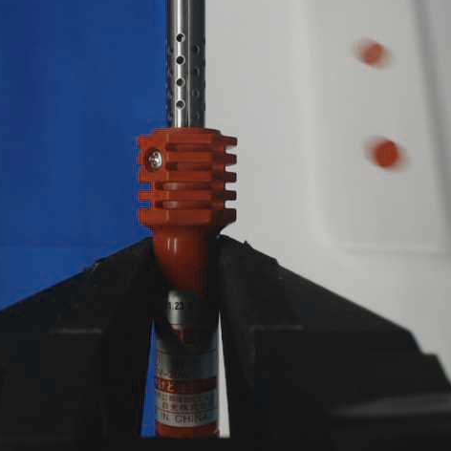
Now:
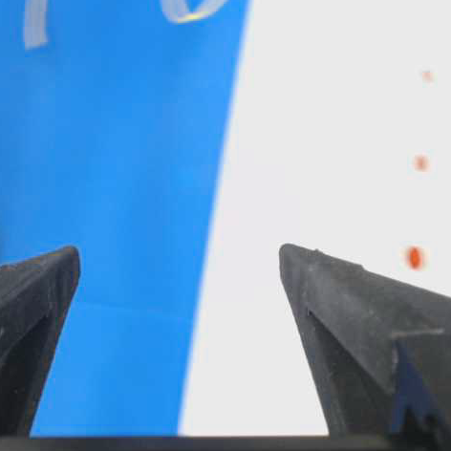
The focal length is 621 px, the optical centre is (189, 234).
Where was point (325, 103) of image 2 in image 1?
[265, 16]
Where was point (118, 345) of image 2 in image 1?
hidden
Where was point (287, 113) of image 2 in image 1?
[228, 32]
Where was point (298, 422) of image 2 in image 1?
hidden
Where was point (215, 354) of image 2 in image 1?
hidden
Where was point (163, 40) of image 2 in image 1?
out of view
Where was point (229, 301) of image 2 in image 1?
hidden
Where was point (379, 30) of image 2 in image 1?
out of view
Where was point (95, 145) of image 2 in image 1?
[40, 96]
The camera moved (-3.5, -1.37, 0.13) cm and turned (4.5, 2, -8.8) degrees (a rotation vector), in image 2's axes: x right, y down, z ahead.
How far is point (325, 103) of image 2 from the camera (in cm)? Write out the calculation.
In image 1: (265, 16)
Lens distortion: small
Without the rotation = (265, 16) rotated by (-4.5, -2, 8.8) degrees = (270, 82)
Shift in x = 270 − 325 = -55 px
Pixels from centre = 270 − 189 = 81 px
Depth = (focal length × move right − pixels from centre × move ahead) / shift = (621 × (-3.5) − 81 × 0.13) / (-55) = (-2173.5 − 10.53) / (-55) = -2184.03 / (-55) = 39.7 cm
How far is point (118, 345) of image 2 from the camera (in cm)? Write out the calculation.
In image 1: hidden, so can't triangulate
Estimated depth ≈ 34.1 cm
